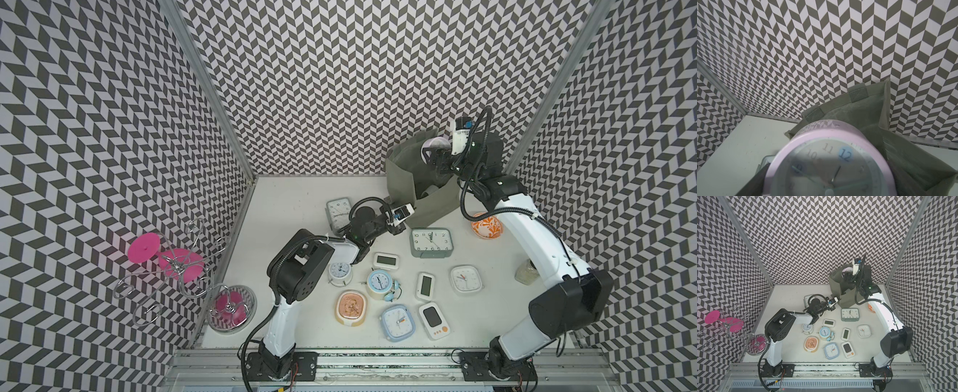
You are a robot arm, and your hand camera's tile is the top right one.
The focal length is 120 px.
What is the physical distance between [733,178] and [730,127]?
35.9 centimetres

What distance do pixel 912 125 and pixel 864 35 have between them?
1.102 feet

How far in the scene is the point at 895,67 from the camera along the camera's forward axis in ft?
1.07

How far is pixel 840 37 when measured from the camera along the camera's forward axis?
0.31m

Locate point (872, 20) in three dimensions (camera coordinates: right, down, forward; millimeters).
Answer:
(95, -152, 269)

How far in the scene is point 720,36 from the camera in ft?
1.35

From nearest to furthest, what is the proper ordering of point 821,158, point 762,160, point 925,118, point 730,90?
point 821,158 < point 925,118 < point 762,160 < point 730,90

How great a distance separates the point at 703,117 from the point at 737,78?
282 millimetres

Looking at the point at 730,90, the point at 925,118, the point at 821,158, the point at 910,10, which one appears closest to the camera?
the point at 821,158

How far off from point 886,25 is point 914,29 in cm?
5.3

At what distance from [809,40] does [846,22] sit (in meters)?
0.11

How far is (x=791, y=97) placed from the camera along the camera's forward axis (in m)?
0.53

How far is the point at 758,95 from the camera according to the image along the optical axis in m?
0.60

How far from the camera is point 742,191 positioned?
6.2 centimetres

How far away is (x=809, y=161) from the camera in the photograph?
0.09m

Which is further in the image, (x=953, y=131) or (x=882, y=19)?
(x=953, y=131)

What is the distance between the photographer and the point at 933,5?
0.23 metres

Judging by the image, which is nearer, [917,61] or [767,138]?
[917,61]

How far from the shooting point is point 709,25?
392 mm

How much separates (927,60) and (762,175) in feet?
1.20

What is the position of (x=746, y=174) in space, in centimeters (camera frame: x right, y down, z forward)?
(-32.9, 28.6, 47.2)

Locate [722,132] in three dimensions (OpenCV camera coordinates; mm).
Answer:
(-622, 191, 683)

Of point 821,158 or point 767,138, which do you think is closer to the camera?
point 821,158
